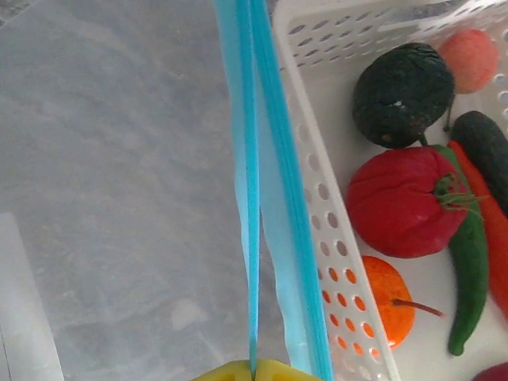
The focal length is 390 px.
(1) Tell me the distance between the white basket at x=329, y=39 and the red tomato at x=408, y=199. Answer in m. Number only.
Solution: 0.100
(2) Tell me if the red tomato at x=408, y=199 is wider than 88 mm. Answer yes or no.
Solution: no
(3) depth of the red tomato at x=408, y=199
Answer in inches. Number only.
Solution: 8.6
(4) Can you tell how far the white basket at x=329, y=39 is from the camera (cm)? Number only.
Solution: 21.6
